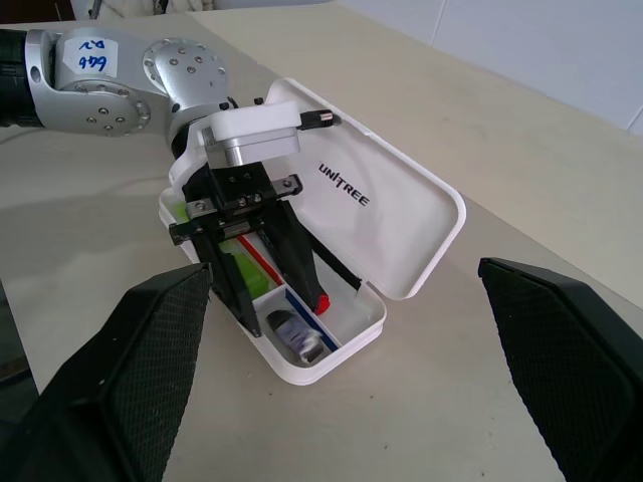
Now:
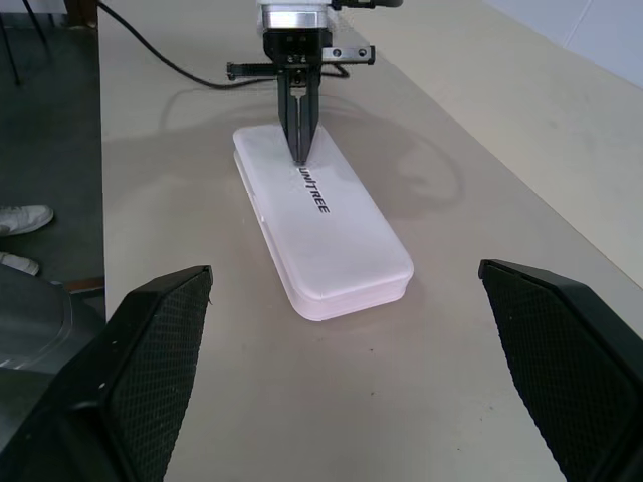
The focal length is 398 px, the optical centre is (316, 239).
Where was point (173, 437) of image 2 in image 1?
on the gripper
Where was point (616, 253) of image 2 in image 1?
[535, 235]
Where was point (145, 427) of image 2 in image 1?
on the gripper
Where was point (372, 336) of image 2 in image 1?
[363, 382]
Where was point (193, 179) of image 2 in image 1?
[118, 253]
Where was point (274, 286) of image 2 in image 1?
[249, 356]
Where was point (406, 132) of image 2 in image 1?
hidden
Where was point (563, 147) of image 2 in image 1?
[462, 142]
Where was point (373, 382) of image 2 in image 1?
[380, 431]
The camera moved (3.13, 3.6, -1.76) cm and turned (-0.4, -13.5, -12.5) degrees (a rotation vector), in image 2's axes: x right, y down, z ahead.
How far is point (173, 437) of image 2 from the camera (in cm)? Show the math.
In image 1: it moves with the camera, so can't triangulate
Estimated depth ~ 7.5 cm
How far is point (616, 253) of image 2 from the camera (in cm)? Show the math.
In image 1: (535, 235)
Lens distortion: small
Without the rotation = (535, 235) rotated by (0.4, 13.5, 12.5) degrees = (672, 299)
Disparity in x = 672 - 616 = 56 px
Pixels from centre = 672 - 316 = 356 px
Depth = (focal length * move right - pixels from centre * move ahead) / disparity = (398 * 3.13 - 356 * (-1.76)) / 56 = (1245.74 - (-626.56)) / 56 = 1872.3 / 56 = 33.4 cm
